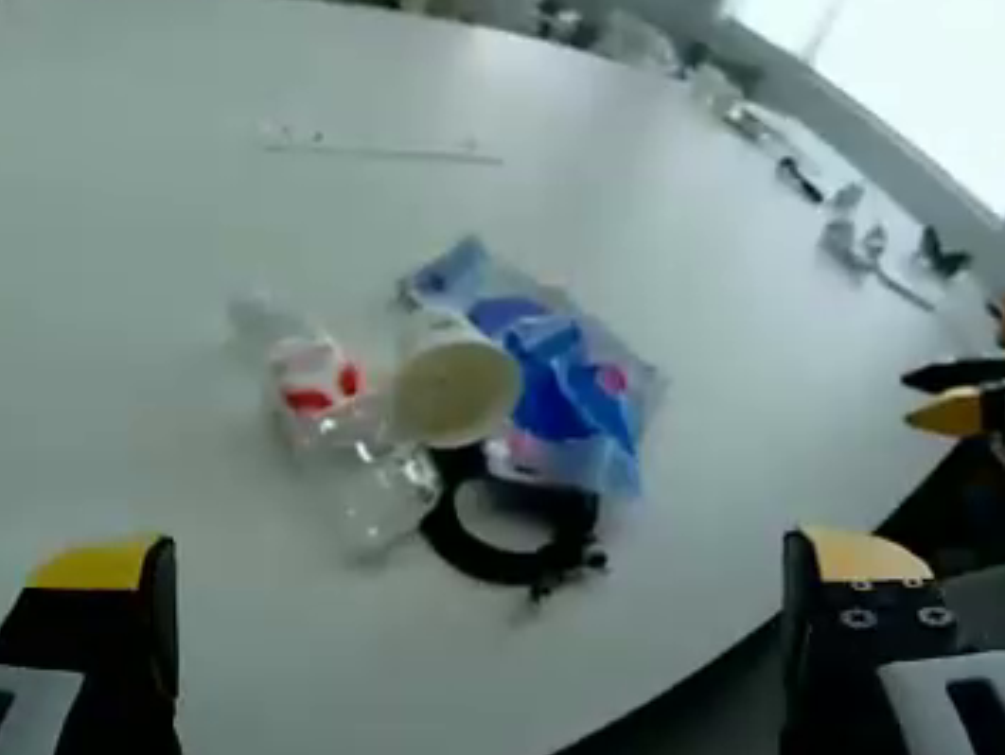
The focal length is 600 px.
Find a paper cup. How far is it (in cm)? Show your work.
Location: (452, 395)
Endpoints: (398, 369), (518, 395)
Apparent size = sqrt((518 - 398)^2 + (395 - 369)^2) = 123 px
Real size: about 7.1 cm
Depth = focal length * real size / apparent size = 600 * 7.1 / 123 = 34.6 cm
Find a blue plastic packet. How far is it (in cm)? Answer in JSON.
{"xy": [574, 432], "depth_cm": 34.8}
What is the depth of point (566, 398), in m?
0.363
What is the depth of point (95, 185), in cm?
45.4
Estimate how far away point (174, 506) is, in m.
0.283
